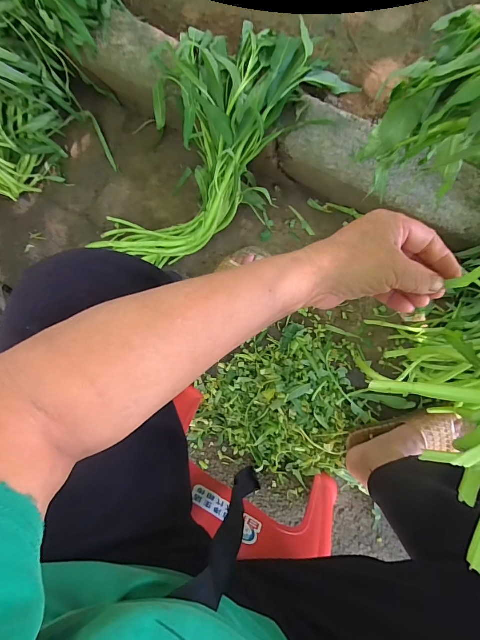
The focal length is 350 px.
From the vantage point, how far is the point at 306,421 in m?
0.666

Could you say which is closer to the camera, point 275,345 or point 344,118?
point 344,118

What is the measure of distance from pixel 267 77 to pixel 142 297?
508mm

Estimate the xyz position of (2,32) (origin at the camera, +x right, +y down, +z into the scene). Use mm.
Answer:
(-424, -513, 616)

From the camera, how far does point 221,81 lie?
1.777 ft

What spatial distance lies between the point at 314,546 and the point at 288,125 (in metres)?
0.636

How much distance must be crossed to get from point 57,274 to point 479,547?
0.336 m

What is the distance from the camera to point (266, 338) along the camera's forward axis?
0.704 m

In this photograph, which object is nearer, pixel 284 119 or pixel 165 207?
pixel 284 119

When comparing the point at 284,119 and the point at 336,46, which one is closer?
the point at 284,119

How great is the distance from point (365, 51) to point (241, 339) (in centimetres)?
65.2

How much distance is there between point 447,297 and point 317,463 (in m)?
0.395

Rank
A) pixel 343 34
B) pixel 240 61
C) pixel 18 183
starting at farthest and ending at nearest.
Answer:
pixel 18 183 → pixel 343 34 → pixel 240 61

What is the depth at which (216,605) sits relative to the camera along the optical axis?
0.247 meters

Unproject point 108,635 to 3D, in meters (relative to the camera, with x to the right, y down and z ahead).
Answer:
(-0.055, 0.131, 0.143)

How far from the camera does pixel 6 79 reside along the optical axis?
0.647m

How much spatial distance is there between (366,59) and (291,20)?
159mm

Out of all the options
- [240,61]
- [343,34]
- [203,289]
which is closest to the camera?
[203,289]

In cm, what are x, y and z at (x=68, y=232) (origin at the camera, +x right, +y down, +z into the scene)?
(-39.8, -20.4, 80.3)

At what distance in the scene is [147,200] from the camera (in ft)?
2.493

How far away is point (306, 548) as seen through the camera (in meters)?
0.469

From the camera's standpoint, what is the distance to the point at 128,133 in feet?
2.506

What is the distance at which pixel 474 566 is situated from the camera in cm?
21.2
